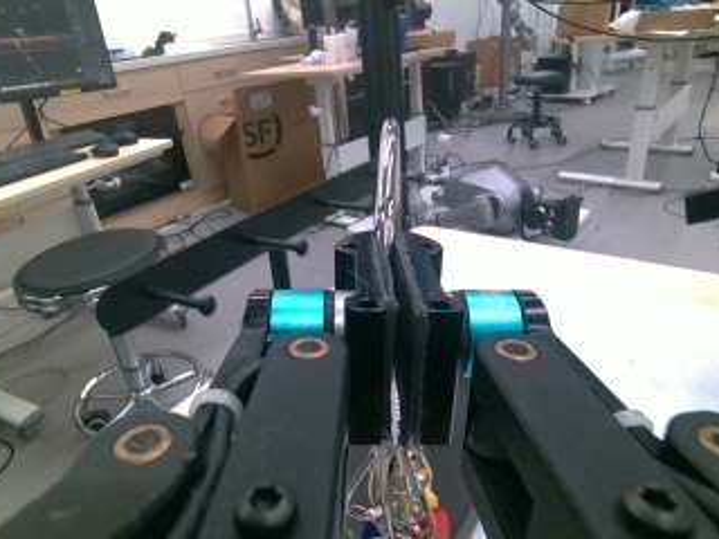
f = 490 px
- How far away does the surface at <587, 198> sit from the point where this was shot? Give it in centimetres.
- It's about 241.3cm away.
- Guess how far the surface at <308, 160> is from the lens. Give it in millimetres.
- Roughly 2737mm from the viewpoint.
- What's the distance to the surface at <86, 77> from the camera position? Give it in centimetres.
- It's roughly 156.4cm from the lens.
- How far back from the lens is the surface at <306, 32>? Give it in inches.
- The depth is 116.9in.
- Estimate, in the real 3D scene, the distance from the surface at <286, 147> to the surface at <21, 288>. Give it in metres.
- It comes to 1.841m.
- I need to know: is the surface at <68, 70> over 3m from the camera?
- no
